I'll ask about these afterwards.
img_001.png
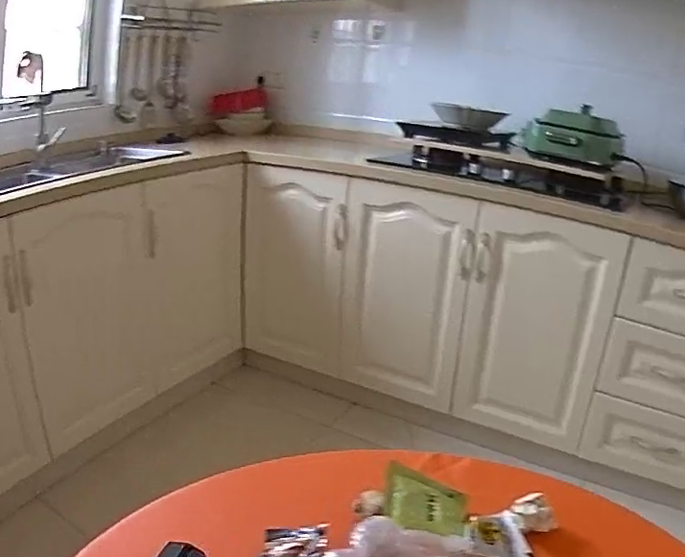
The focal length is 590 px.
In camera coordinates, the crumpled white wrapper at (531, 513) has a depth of 0.46 metres.
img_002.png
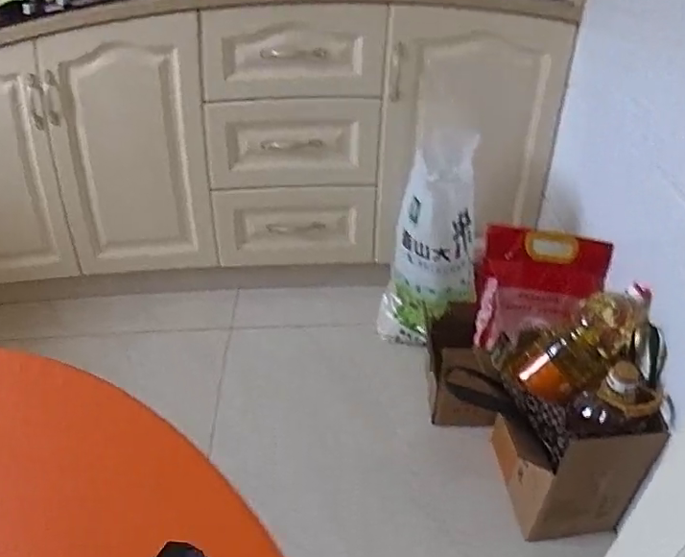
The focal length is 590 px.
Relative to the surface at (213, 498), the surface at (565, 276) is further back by 0.88 metres.
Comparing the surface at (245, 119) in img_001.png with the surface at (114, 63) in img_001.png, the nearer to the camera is the surface at (114, 63) in img_001.png.
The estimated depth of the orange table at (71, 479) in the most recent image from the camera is 0.32 metres.
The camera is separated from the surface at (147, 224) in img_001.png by 1.89 metres.
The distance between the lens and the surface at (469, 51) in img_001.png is 2.29 metres.
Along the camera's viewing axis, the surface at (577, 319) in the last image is 1.03 metres out.
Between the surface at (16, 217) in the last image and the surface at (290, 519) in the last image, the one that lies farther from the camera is the surface at (16, 217) in the last image.
